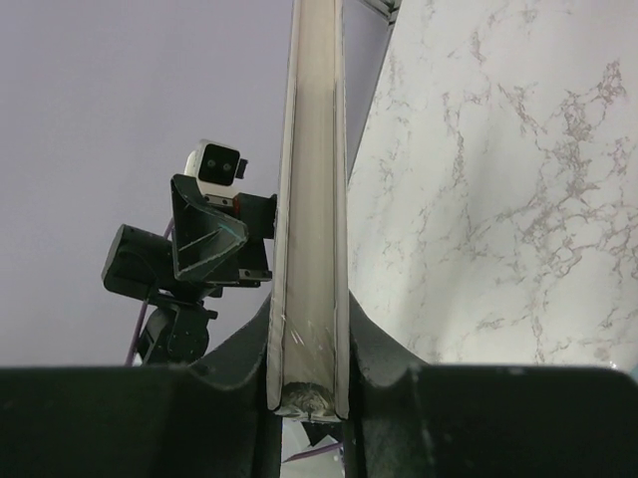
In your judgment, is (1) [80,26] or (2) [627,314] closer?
(2) [627,314]

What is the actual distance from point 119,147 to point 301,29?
625mm

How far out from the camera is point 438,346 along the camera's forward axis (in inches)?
21.43

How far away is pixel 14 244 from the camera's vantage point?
600 millimetres

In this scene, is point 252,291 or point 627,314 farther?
point 252,291

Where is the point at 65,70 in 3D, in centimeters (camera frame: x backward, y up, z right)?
(-59.2, 26.1, -38.7)

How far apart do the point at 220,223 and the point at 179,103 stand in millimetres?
470

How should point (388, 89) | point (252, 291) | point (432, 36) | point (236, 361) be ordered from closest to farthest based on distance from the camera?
point (236, 361) < point (432, 36) < point (388, 89) < point (252, 291)

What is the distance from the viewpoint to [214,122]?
72.1 cm

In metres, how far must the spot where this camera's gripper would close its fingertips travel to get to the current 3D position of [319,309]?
0.061

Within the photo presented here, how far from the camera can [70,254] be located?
641 millimetres

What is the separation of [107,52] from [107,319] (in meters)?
0.449

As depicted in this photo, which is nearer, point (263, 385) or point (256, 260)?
point (263, 385)

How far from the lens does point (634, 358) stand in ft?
1.193

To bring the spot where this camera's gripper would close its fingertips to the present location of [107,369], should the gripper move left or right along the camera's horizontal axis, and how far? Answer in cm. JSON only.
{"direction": "left", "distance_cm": 1.7}

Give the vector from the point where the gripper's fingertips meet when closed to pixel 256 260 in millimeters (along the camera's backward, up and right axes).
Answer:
(-244, 0, -59)

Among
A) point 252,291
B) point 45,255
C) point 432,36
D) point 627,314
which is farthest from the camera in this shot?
point 252,291

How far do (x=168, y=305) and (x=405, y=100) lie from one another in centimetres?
54.7

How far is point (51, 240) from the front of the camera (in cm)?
62.3

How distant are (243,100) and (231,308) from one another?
0.417m

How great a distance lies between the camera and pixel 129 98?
2.109 ft

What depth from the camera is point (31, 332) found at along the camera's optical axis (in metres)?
0.633

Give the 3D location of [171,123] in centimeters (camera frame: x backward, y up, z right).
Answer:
(-68.3, 20.4, -25.6)

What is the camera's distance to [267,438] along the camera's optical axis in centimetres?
9.6

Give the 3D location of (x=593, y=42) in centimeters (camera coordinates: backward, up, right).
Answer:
(-45.6, 23.4, 32.7)

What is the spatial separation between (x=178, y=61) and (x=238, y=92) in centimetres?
11.5

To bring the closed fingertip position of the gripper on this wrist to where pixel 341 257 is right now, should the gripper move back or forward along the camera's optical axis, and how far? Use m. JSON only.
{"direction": "back", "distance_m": 0.057}
